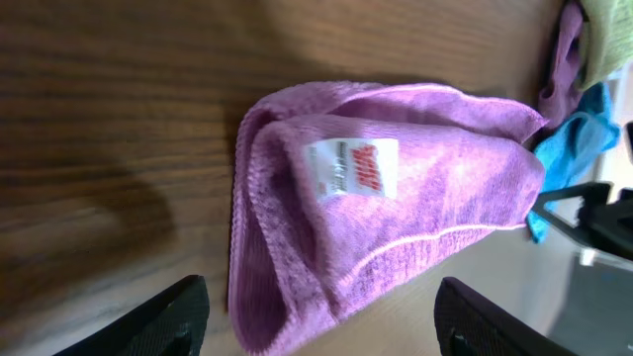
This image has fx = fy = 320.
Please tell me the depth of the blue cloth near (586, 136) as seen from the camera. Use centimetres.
44.2 centimetres

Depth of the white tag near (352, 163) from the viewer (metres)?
0.111 metres

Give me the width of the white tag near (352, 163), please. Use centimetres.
1.9 centimetres

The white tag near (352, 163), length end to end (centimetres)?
3.0 centimetres

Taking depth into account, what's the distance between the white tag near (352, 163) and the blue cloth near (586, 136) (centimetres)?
49.2 centimetres

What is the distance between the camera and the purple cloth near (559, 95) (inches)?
14.4 inches

